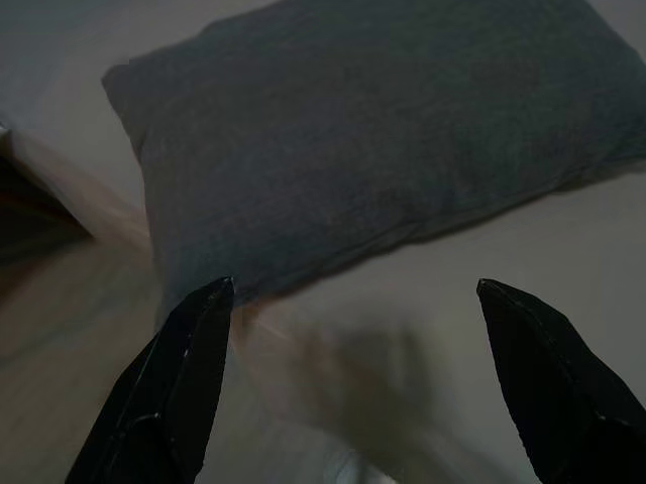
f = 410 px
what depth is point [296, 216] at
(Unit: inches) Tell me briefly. In camera coordinates, point [296, 216] has a depth of 8.7 in.
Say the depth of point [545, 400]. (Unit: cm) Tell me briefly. Relative to the camera, point [545, 400] sits at a depth of 7.8 cm.
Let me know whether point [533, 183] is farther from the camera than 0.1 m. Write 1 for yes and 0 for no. 1
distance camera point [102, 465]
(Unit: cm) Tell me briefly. In this image, the depth of point [102, 465] is roughly 6.0 cm.
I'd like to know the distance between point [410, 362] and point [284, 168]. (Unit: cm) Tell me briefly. Between point [410, 362] and point [284, 168], the distance is 15.2 cm.
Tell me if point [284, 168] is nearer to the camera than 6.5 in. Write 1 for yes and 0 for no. 0
